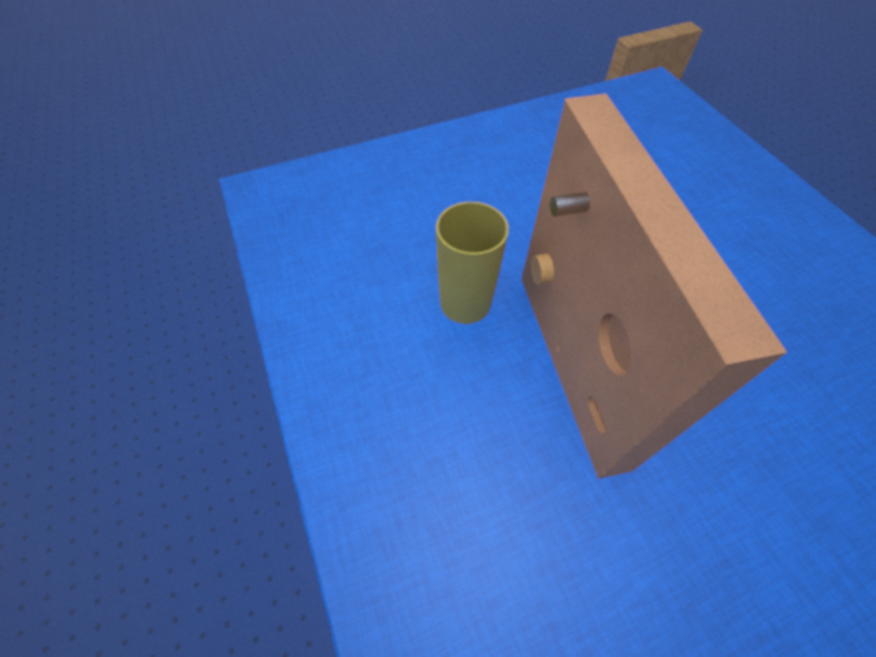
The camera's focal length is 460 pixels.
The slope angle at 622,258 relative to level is 90 degrees.
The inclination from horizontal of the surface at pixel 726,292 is 0 degrees.
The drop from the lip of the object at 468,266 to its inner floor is 9 cm.
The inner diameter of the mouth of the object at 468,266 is 5 cm.
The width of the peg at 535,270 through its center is 2 cm.
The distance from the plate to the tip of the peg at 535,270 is 1 cm.
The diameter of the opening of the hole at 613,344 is 4 cm.
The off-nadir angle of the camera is 32 degrees.
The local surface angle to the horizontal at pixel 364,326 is 0 degrees.
